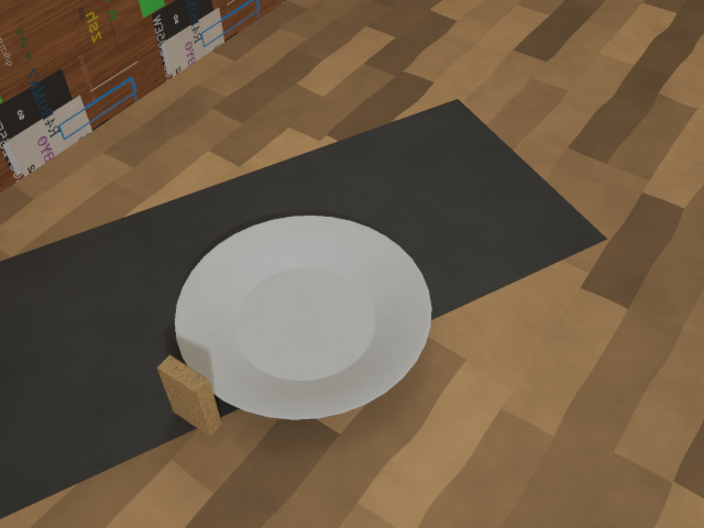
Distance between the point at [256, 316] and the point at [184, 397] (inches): 3.9
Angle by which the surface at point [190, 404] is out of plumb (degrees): 0
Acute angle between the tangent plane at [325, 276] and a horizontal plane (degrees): 0
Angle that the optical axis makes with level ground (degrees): 49
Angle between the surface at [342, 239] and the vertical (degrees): 64
